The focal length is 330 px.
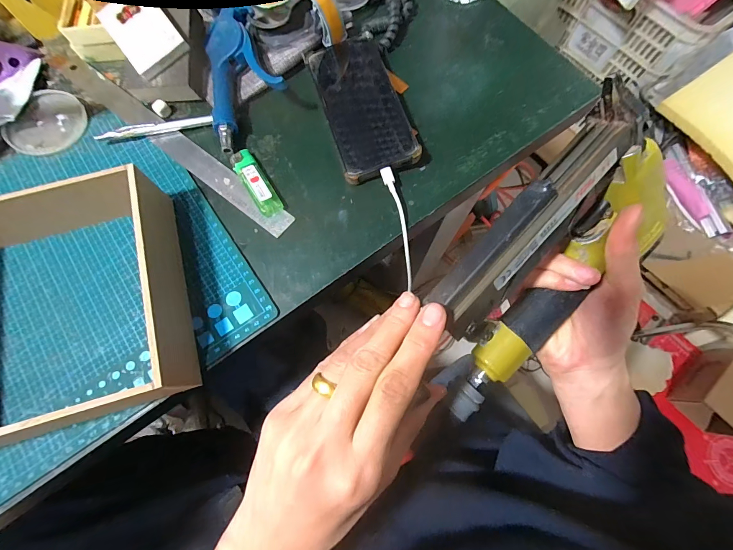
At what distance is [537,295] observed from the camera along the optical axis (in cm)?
23.5

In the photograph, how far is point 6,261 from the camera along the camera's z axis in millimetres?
300

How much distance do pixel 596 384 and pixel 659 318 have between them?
1.000 m

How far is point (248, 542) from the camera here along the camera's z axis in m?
0.175

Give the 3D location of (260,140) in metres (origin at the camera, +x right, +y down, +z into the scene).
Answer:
(-0.111, -0.140, 0.345)

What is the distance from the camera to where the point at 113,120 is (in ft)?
1.145

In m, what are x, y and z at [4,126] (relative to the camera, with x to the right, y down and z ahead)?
(-0.359, -0.147, 0.328)

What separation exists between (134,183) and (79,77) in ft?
0.720

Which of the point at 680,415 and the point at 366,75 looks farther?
the point at 680,415

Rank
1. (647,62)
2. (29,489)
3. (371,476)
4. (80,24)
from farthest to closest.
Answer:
(647,62), (80,24), (29,489), (371,476)

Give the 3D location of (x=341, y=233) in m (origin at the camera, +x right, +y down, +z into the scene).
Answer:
(-0.024, -0.039, 0.317)

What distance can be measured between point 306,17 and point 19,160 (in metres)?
0.320

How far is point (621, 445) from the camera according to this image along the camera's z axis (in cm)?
26.8

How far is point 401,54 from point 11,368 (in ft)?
1.585

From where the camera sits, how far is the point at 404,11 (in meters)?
0.386

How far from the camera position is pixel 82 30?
346 mm

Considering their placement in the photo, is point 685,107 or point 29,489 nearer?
point 29,489

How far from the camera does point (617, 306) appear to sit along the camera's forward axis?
22.9 centimetres

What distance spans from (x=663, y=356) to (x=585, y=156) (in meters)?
1.077

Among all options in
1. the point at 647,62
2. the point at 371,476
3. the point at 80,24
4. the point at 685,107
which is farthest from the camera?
the point at 647,62

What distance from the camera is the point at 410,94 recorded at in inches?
14.33

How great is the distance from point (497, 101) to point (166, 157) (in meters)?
0.357
